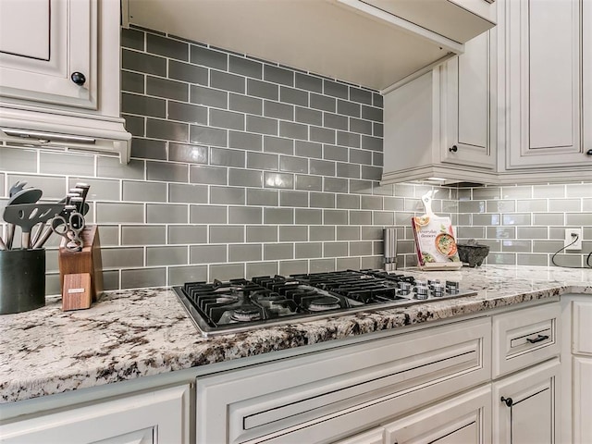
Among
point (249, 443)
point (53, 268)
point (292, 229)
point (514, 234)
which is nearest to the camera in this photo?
point (249, 443)

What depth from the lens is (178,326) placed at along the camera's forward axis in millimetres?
701

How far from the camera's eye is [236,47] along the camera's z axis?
4.07 feet

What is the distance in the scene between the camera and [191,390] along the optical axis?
60 cm

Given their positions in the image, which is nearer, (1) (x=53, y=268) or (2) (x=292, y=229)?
(1) (x=53, y=268)

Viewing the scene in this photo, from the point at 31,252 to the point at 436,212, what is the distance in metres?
1.86

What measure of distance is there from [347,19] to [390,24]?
15cm

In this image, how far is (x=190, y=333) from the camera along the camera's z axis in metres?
0.66

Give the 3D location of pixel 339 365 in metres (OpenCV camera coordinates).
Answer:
(0.10, 0.33, 0.73)

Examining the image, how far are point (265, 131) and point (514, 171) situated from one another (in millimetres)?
1253

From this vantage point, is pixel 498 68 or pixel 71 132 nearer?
pixel 71 132

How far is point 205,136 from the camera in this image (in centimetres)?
121

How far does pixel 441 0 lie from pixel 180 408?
139 cm

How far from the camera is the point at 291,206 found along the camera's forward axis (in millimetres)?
1390

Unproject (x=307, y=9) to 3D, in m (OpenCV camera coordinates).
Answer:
(0.04, -0.70, 1.05)

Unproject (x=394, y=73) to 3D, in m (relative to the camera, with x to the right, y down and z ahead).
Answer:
(0.46, -0.69, 1.47)

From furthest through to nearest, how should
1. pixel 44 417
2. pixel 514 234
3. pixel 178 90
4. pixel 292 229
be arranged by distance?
pixel 514 234
pixel 292 229
pixel 178 90
pixel 44 417

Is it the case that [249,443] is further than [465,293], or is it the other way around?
[465,293]

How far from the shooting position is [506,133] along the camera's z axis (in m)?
1.59

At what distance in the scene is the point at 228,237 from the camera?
4.09 ft

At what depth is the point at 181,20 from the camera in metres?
1.08

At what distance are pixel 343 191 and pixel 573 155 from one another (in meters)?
1.06

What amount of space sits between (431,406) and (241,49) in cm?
138
